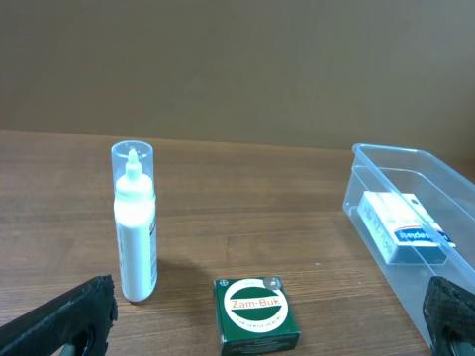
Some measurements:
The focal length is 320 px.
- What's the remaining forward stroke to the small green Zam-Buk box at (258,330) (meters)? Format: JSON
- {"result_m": 0.106}
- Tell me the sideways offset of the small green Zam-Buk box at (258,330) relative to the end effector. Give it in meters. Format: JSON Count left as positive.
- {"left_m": 0.010}
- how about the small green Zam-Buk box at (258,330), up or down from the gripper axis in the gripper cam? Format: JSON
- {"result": "down"}
